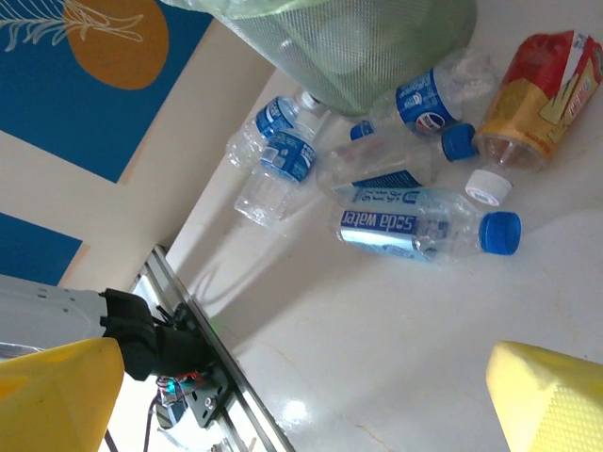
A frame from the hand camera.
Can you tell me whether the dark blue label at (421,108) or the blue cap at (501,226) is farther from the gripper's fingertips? dark blue label
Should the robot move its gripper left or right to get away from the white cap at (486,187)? left
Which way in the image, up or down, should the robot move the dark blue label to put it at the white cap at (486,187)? down
